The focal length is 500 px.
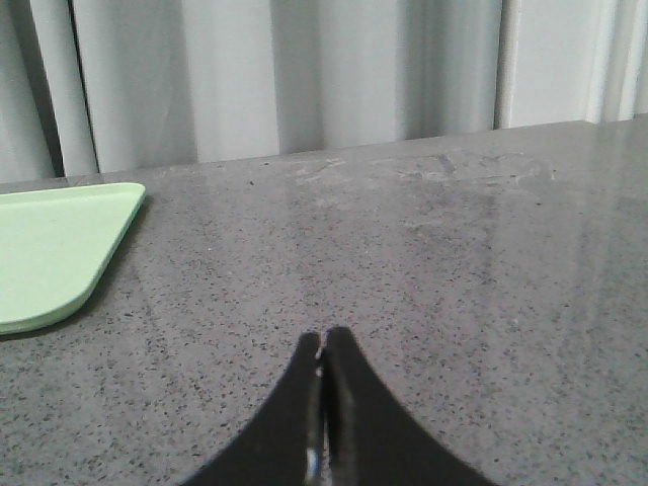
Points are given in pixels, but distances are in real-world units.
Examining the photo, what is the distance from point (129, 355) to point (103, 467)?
7.6 cm

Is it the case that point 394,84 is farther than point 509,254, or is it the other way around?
point 394,84

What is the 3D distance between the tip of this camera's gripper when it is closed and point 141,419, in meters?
0.156

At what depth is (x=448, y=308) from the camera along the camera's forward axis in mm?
300

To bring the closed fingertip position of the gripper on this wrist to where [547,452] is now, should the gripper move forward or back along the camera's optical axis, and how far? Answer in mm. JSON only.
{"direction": "forward", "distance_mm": 86}

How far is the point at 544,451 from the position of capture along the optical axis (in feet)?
0.665

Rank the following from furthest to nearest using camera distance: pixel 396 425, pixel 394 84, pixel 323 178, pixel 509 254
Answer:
pixel 394 84
pixel 323 178
pixel 509 254
pixel 396 425

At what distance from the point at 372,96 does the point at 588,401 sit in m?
0.507

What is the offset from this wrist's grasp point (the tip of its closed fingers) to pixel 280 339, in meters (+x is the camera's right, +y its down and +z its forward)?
(-0.026, 0.030, 0.166)

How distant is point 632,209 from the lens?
415 millimetres

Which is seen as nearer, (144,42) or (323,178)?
(323,178)

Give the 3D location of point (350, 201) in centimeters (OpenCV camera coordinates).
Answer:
(2.9, -2.8, 47.7)

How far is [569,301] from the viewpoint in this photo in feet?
0.978

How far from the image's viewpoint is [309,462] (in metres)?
0.066

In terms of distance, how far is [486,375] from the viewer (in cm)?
24.5

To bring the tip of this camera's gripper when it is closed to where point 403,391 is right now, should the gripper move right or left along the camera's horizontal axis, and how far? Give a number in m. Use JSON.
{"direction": "right", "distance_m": 0.036}

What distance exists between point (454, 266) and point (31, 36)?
21.59 inches

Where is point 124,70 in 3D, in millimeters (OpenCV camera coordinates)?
(-235, -192, 600)

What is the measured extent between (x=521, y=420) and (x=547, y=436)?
0.038ft

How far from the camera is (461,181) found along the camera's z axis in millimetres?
508

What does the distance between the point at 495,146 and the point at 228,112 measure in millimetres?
340

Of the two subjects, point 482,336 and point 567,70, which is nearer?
point 482,336

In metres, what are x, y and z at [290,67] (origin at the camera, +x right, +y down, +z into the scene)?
(-0.039, -0.206, 0.629)

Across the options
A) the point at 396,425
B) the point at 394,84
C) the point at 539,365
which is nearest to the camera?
the point at 396,425

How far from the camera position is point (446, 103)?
2.263ft

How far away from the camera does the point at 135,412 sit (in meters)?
0.238

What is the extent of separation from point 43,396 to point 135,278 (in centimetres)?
11.8
